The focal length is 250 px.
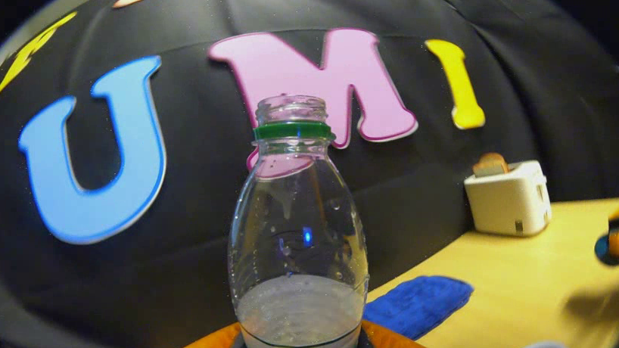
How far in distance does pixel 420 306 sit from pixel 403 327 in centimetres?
5.7

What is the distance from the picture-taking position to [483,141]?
0.531 meters

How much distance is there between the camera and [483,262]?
377 mm

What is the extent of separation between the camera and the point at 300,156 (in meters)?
0.091

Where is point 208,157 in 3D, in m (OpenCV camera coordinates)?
(-0.143, -0.030, 0.325)

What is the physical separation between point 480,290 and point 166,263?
52.6cm

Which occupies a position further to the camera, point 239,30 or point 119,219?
point 239,30

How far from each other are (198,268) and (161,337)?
0.625ft

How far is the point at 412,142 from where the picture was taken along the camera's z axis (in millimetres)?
444

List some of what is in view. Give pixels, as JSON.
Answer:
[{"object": "uncapped water bottle", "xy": [298, 259]}]

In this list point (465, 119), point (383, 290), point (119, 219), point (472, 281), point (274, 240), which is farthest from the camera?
point (465, 119)

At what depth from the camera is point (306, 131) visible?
0.091 m

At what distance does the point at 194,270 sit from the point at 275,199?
31.0 cm

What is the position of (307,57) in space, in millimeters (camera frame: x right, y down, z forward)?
(0, -240, 393)

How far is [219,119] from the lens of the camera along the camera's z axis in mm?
334

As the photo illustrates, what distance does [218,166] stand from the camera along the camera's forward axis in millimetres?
328

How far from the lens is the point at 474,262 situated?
399 mm

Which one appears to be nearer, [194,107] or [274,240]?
[274,240]
